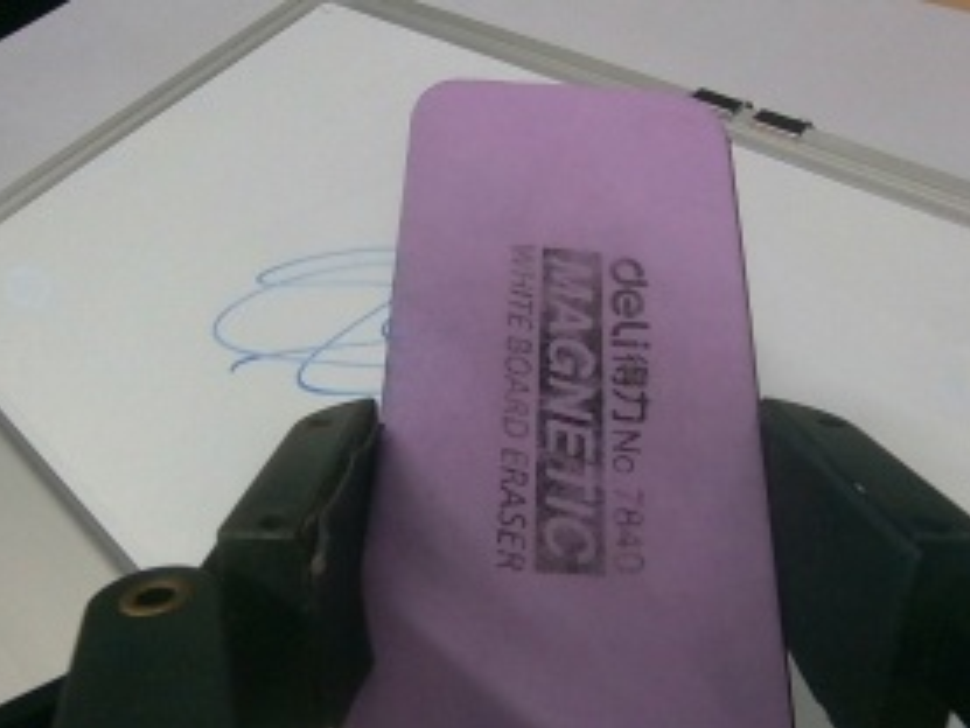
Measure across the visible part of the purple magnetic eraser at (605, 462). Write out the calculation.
Real span ≈ 4.7 cm
Edges: (379, 462), (761, 462)
Span in the image = 761 - 379 = 382 px
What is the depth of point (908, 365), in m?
0.205
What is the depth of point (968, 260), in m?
0.220
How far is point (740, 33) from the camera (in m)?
0.312
